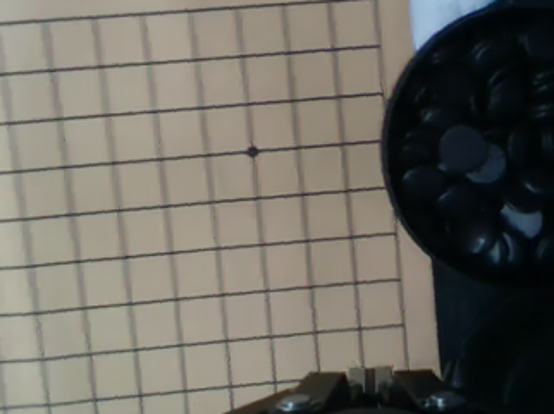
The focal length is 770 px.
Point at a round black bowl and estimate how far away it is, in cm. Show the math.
Location: (523, 140)
Opposite edges: (522, 7), (522, 284)
Apparent span = 284 - 7 = 277 px
Actual span ≈ 12.6 cm
Depth = focal length × actual span / apparent span = 770 × 12.6 / 277 = 35.0 cm
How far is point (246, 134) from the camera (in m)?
0.383
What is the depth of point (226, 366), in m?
0.393
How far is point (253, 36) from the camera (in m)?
0.378
